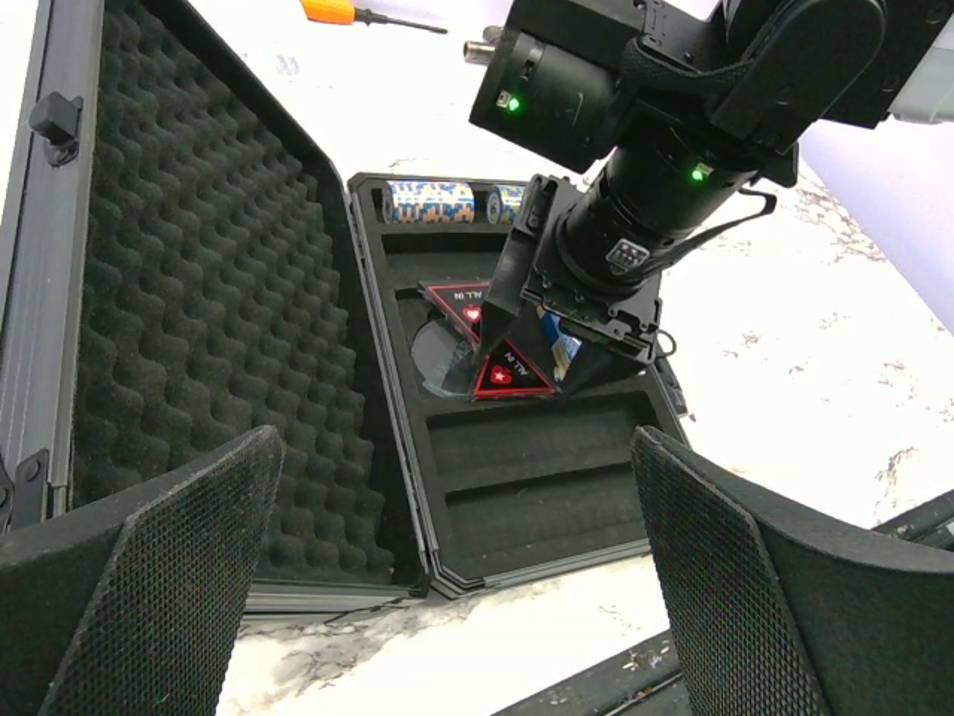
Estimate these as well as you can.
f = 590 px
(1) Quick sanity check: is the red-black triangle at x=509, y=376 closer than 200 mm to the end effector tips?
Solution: no
